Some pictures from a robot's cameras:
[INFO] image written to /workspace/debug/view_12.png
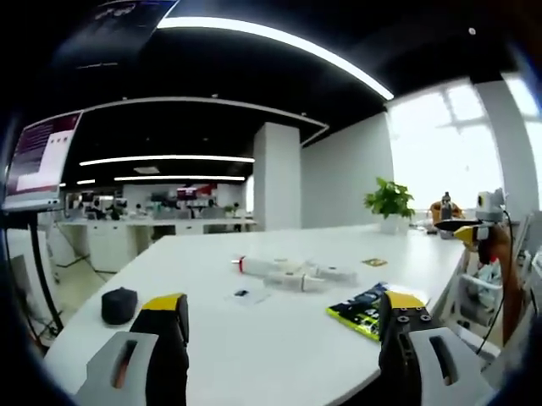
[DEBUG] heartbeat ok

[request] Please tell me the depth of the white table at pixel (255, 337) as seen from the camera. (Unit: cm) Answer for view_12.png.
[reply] 18 centimeters.
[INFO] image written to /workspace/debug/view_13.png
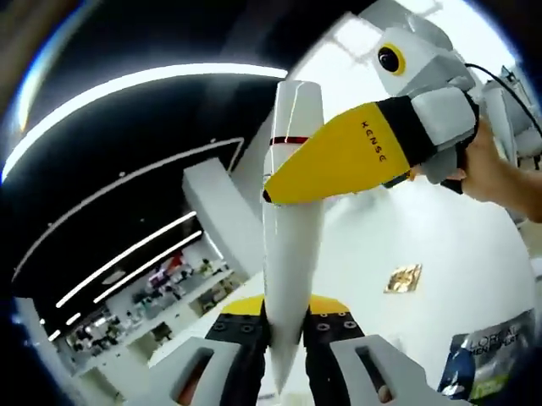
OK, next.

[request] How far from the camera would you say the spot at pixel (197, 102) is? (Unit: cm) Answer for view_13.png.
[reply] 187 centimeters.
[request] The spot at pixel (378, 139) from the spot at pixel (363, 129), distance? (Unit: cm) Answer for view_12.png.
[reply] 42 centimeters.
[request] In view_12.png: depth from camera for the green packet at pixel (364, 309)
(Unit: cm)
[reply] 22 centimeters.
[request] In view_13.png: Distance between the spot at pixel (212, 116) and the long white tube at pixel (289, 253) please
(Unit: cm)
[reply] 286 centimeters.
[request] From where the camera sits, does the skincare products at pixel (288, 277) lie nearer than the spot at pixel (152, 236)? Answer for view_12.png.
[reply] Yes.
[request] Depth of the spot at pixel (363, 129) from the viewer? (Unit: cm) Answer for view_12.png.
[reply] 270 centimeters.
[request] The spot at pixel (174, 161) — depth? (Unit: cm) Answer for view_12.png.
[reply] 456 centimeters.
